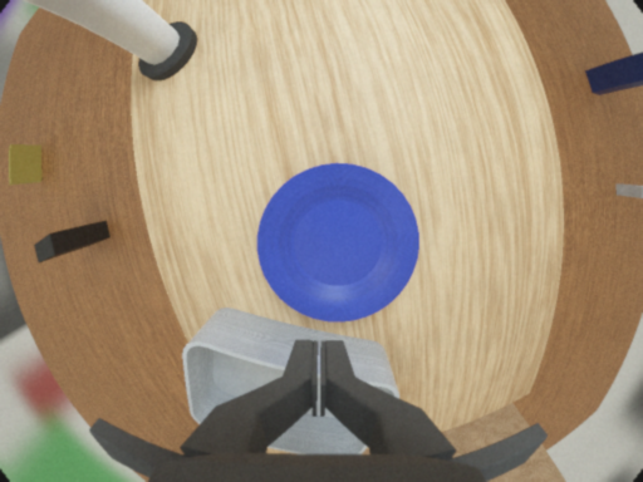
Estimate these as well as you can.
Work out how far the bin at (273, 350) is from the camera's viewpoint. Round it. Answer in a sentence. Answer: The depth of the bin at (273, 350) is 23 cm.
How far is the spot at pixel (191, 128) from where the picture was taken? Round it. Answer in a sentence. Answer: The spot at pixel (191, 128) has a depth from the camera of 24 cm.
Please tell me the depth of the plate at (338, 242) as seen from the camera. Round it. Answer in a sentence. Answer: The depth of the plate at (338, 242) is 26 cm.
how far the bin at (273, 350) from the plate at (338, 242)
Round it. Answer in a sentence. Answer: Between the bin at (273, 350) and the plate at (338, 242), the distance is 13 cm.
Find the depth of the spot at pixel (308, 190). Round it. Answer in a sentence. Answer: The estimated depth of the spot at pixel (308, 190) from the camera is 24 cm.
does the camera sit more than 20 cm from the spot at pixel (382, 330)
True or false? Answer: true
